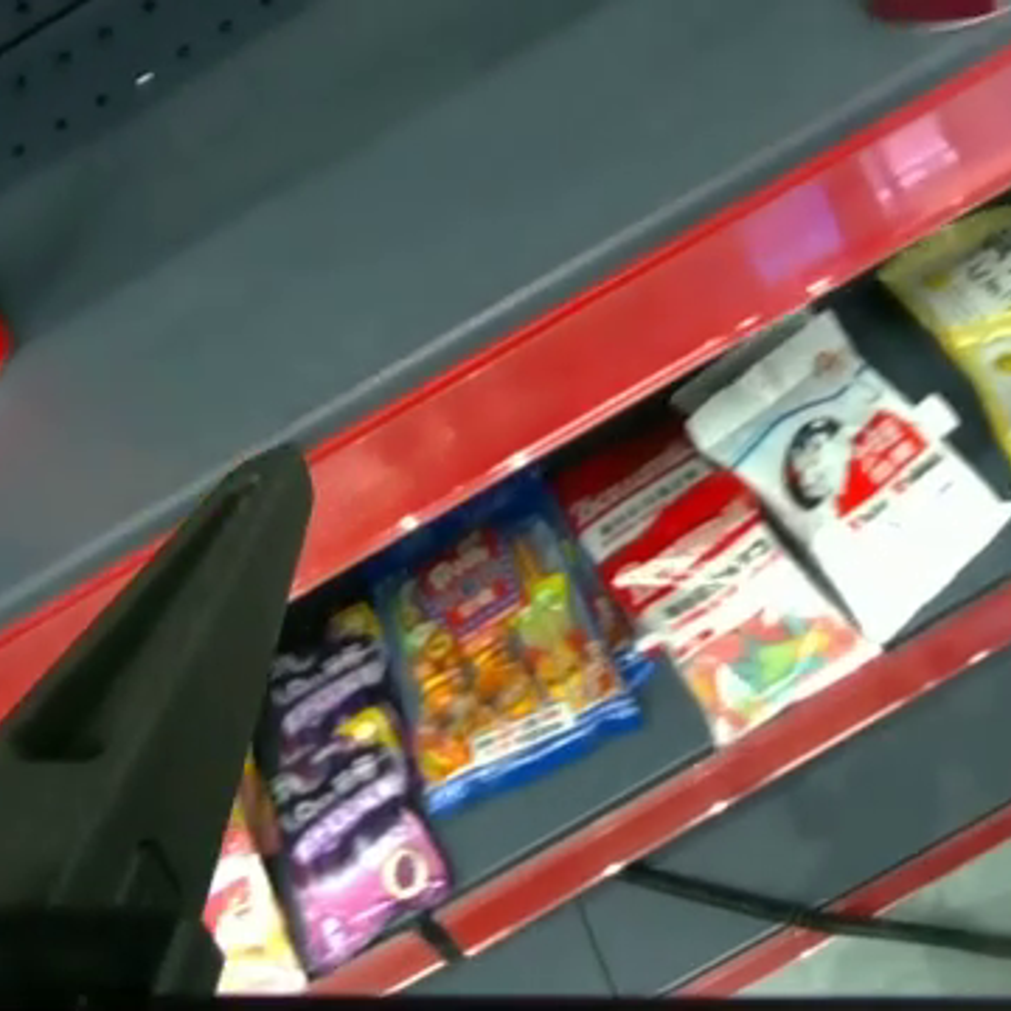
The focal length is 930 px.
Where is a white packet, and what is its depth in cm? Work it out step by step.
Location: (838, 450)
Endpoints: (764, 360), (954, 574)
Span in the image = √((954 - 764)² + (574 - 360)²) = 286 px
True span ≈ 20.8 cm
Depth = focal length · true span / span in the image = 930 · 20.8 / 286 = 67.6 cm
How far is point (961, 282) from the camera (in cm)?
73.7
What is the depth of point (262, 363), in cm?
32.2
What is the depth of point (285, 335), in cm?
32.7
